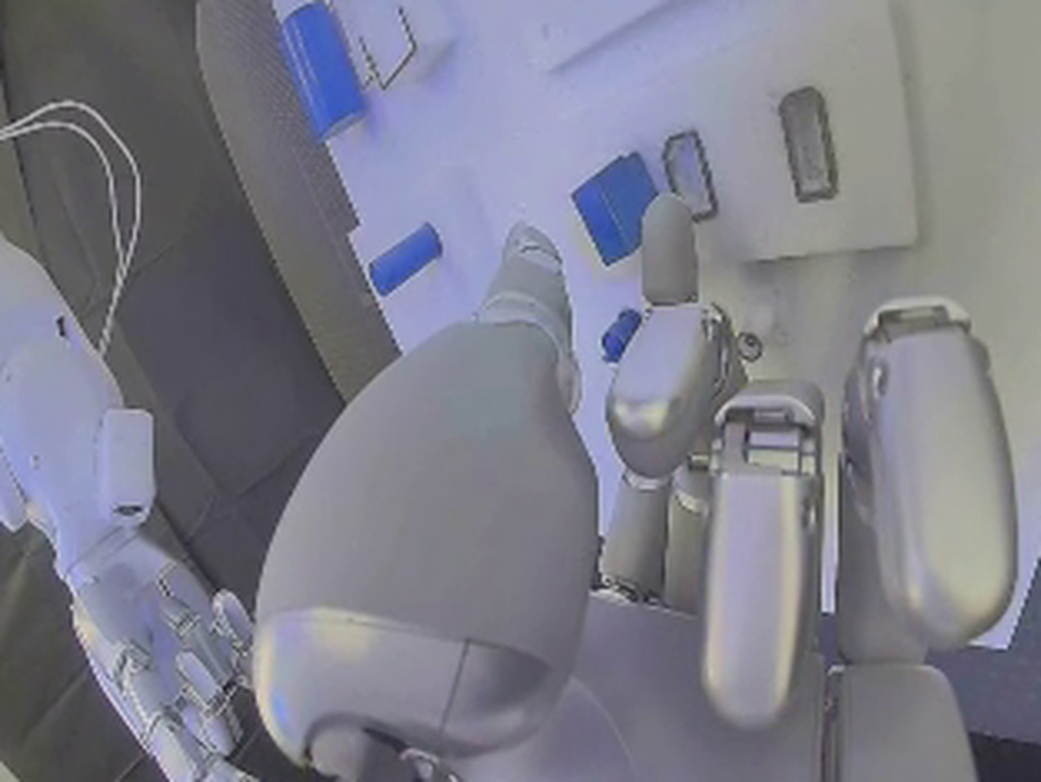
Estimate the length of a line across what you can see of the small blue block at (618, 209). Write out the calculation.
Actual size ≈ 2.2 cm
Opposite edges: (587, 225), (653, 192)
Size in pixels = sqrt((653 - 587)^2 + (225 - 192)^2) = 74 px
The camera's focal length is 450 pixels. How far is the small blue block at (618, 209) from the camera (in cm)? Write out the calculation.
Distance from the camera = focal length * actual size / size in pixels = 450 * 2.2 / 74 = 13.4 cm
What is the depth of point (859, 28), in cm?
8.2
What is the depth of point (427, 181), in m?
0.215
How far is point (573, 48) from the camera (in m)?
0.131
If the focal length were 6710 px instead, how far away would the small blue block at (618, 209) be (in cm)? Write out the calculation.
Distance from the camera = focal length * actual size / size in pixels = 6710 * 2.2 / 74 = 199.5 cm
